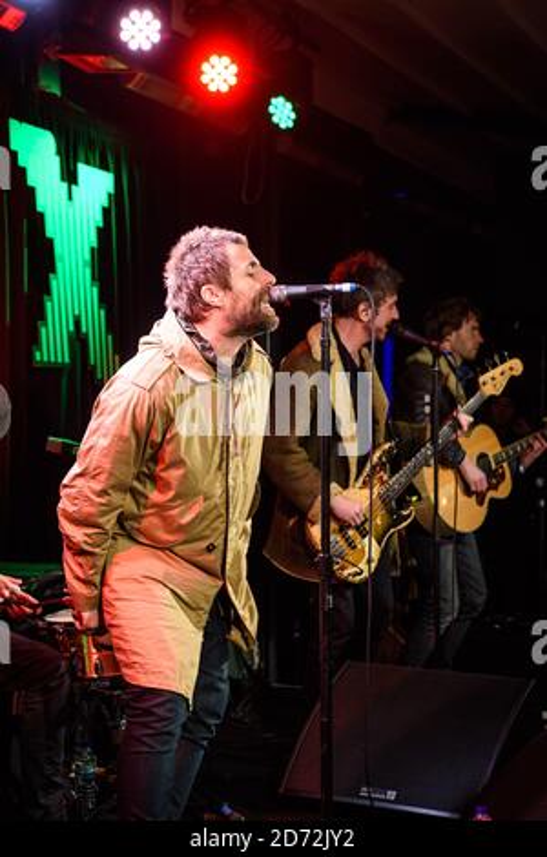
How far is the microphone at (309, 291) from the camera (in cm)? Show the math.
Opposite edges: (270, 293), (359, 290)
True span parallel to the image plane ≈ 26.8 cm
Span in the image = √((359 - 270)² + (293 - 290)²) = 89 px
Focal length ≈ 1190 px
Depth = focal length · true span / span in the image = 1190 · 26.8 / 89 = 358.3 cm
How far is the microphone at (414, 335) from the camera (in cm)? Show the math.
Opposite edges: (393, 326), (441, 351)
True span parallel to the image plane ≈ 25.0 cm
Span in the image = √((441 - 393)² + (351 - 326)²) = 54 px
Depth = focal length · true span / span in the image = 1190 · 25.0 / 54 = 550.9 cm
